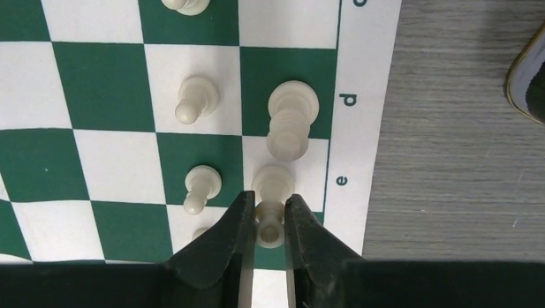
Given the surface at column 89, row 30 and the surface at column 232, row 298, return the one farther from the camera. Format: JSON -> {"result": "surface at column 89, row 30"}
What is the direct line distance between the surface at column 138, row 197 and the surface at column 411, row 184? I need it in millimeters. No need to be exact. Format: JSON -> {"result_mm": 125}
Which one's nearer, the surface at column 499, row 251 or the surface at column 352, row 6? Format: JSON -> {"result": "surface at column 352, row 6"}
Roughly how far is the surface at column 130, row 135 from the surface at column 89, row 30 in the actual scene? I need it in millimeters. No need to be exact. Format: JSON -> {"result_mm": 44}
Tell me the distance from the viewpoint to the surface at column 130, row 135. I need it in millimeters. No need to be exact. Format: JSON -> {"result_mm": 165}
does the camera sit more than 90 millimeters from the surface at column 138, row 197
Format: JSON -> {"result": true}
Work out how far the surface at column 411, row 184 is from the camera's viewpoint. I need it in millimeters. No need to be exact. Format: JSON -> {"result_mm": 168}
